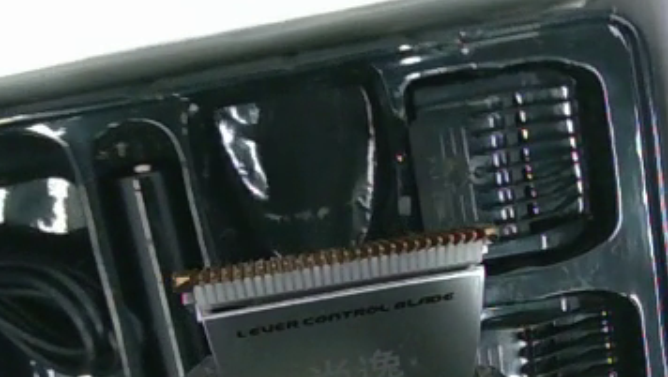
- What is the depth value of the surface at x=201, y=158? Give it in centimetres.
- ~20.9 cm
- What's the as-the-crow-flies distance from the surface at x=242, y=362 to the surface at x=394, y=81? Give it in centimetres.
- ~10.4 cm
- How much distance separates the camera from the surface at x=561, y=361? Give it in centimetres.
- ~21.4 cm
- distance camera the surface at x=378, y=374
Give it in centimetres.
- ~12.2 cm
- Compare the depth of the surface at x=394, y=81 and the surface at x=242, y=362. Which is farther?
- the surface at x=394, y=81
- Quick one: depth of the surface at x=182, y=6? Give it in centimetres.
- ~19.4 cm
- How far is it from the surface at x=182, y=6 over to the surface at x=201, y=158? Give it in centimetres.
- ~3.7 cm
